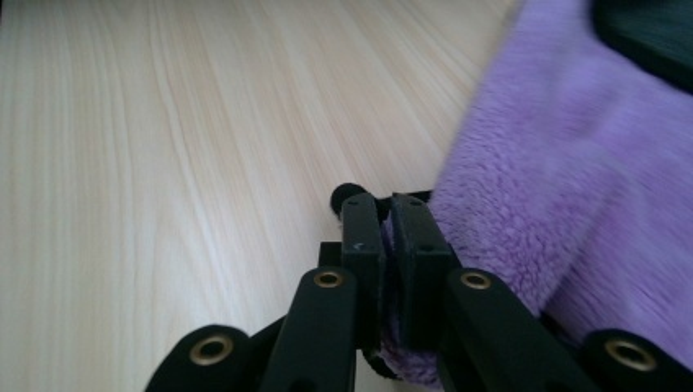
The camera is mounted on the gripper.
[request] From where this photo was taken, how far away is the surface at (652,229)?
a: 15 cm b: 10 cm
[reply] b
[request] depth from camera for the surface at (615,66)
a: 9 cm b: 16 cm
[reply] b
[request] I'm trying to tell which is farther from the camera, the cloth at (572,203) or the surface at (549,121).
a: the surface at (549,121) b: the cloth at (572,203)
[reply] a
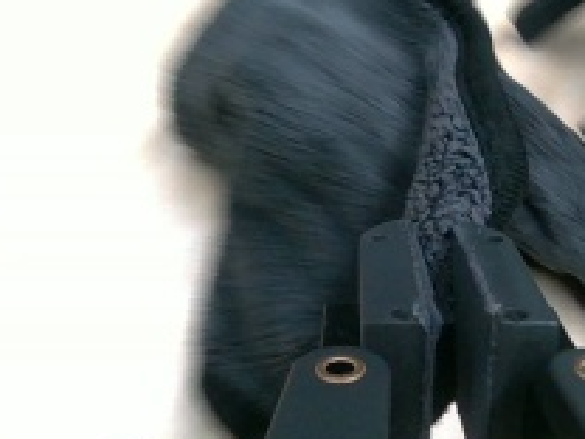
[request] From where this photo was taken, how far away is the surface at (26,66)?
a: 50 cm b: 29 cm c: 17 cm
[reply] b
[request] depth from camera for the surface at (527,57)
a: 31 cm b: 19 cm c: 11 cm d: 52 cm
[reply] a
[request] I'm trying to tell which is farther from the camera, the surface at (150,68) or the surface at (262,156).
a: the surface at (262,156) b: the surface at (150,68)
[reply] b
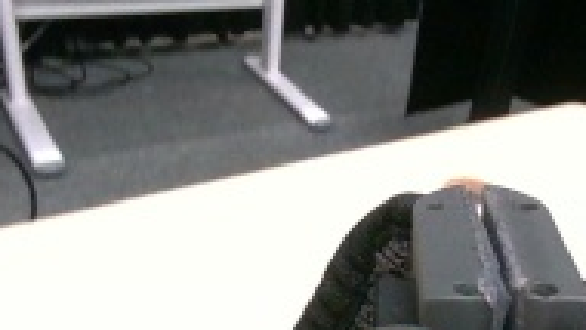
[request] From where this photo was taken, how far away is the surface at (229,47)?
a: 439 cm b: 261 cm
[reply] b
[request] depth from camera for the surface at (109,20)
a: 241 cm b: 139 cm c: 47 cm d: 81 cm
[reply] a
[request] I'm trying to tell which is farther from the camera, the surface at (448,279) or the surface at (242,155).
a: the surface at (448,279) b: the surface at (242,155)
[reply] b
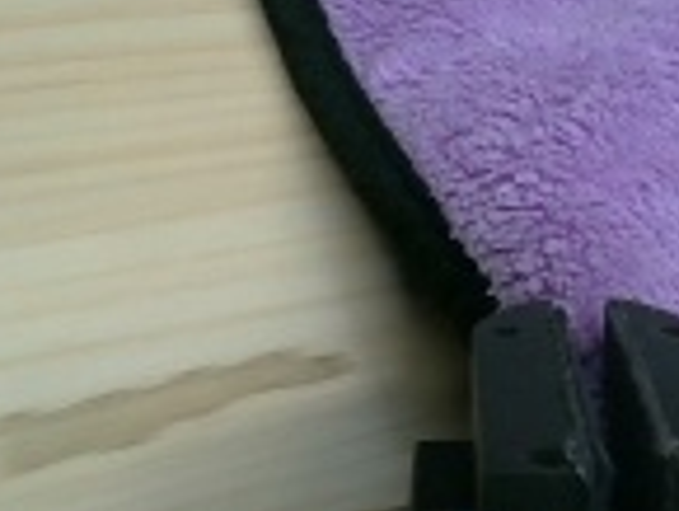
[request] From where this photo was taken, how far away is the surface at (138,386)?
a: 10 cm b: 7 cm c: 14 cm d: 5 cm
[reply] c
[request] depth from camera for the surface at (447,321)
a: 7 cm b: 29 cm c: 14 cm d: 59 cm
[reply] c
